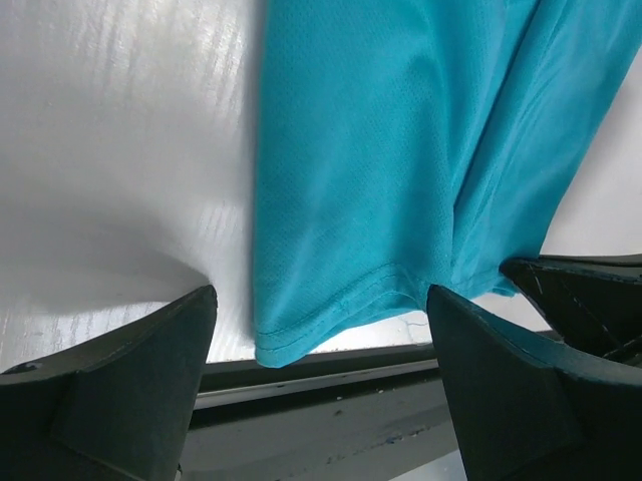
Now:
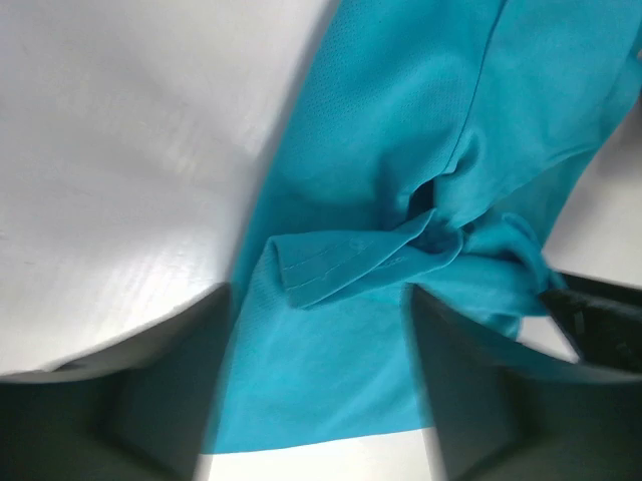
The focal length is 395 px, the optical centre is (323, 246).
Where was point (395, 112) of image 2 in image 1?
out of view
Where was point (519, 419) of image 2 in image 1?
on the gripper
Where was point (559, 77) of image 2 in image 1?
out of view
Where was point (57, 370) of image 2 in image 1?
on the gripper
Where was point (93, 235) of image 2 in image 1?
out of view
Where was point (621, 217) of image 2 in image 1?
out of view
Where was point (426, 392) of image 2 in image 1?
on the gripper
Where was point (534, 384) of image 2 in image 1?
on the gripper
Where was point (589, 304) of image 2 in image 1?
moved
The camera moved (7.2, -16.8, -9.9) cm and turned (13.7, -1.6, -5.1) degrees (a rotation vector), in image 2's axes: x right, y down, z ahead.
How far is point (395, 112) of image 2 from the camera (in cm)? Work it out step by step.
Same point in image 1: out of view, so can't triangulate
Estimated depth: about 17.7 cm
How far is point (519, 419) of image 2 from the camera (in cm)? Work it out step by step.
Same point in image 1: it moves with the camera, so can't triangulate
Estimated depth: about 6.0 cm
